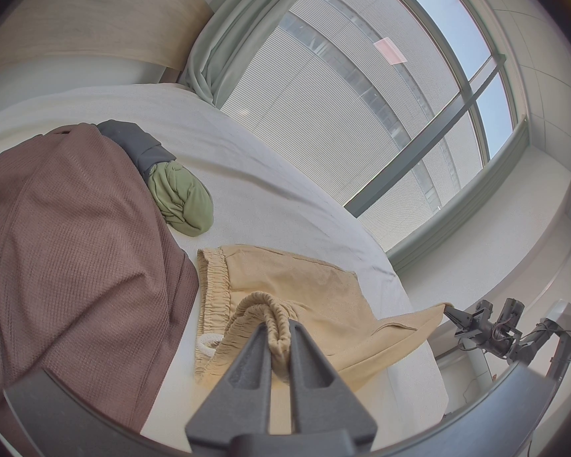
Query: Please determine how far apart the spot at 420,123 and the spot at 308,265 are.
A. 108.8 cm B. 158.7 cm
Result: B
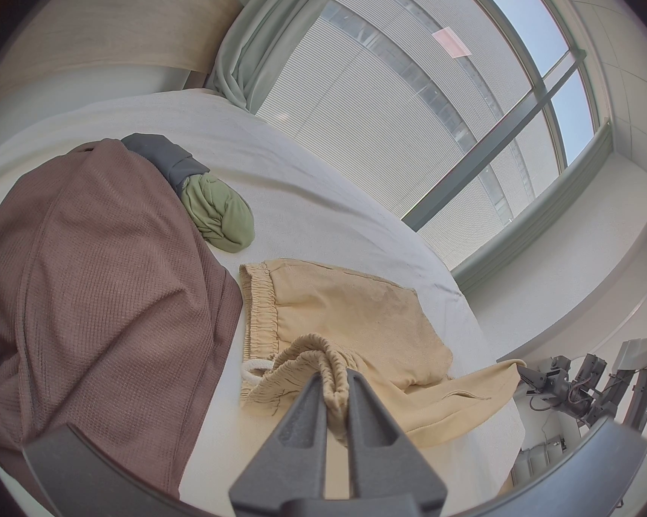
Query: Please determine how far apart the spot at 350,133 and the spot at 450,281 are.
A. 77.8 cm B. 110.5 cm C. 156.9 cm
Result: B
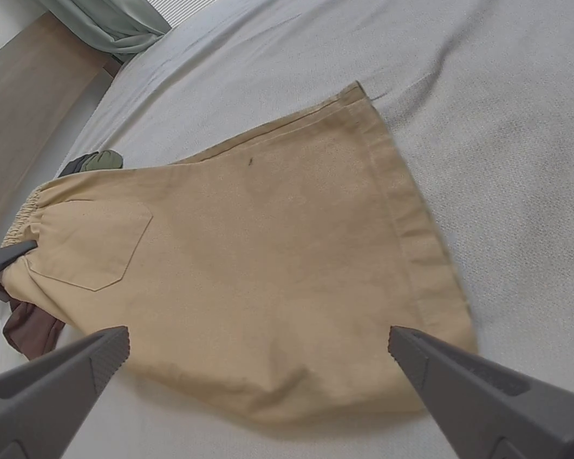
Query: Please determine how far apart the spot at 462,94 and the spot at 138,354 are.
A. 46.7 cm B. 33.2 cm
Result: B
